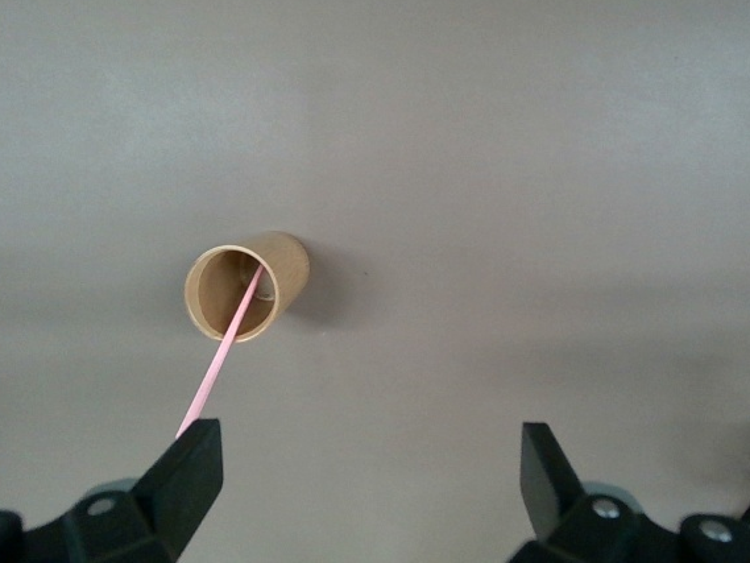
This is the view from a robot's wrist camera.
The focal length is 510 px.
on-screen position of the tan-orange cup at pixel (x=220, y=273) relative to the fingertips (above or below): above
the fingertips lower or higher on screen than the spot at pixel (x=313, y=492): higher
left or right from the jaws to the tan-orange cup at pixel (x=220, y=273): left
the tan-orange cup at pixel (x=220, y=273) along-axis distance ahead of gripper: 12 inches
